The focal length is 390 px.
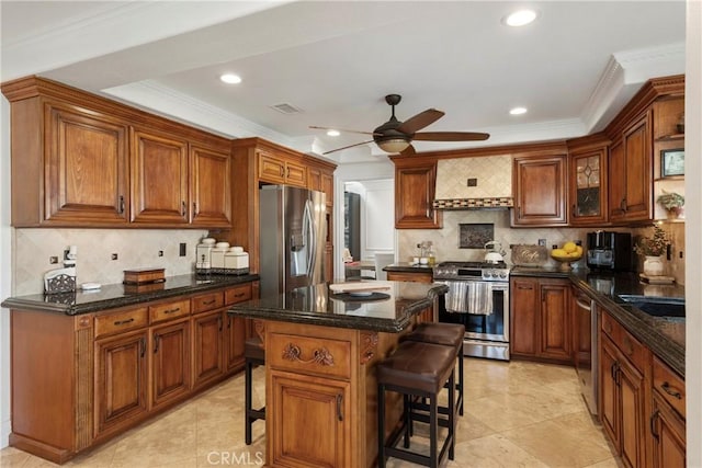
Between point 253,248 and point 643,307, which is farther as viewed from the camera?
point 253,248

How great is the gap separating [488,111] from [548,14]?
1.70m

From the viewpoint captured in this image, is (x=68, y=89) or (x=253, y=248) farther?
(x=253, y=248)

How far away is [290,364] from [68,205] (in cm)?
185

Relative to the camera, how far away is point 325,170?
547 cm

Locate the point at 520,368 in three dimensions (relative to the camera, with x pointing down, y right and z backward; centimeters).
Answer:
(135, 170, -387)

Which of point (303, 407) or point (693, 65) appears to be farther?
point (303, 407)

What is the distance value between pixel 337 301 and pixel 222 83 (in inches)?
79.2

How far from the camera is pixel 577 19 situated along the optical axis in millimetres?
2109

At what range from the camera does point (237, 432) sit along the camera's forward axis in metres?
2.62

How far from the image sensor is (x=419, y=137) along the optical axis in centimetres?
292

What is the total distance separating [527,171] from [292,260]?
2.84m

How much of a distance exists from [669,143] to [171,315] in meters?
3.67

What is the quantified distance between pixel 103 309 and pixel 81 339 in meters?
0.20

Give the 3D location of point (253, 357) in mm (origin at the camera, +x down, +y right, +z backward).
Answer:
(767, -601, -2387)

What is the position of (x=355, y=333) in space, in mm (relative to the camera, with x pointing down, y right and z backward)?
(490, 24, -1895)

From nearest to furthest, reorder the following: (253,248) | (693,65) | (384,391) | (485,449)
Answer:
(693,65), (384,391), (485,449), (253,248)

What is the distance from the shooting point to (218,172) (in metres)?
3.91

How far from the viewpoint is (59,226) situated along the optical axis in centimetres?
250

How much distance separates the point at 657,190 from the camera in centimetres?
262

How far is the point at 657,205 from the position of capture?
2.61 meters

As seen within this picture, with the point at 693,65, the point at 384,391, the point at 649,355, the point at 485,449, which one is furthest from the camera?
the point at 485,449

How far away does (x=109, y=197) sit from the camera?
282 centimetres
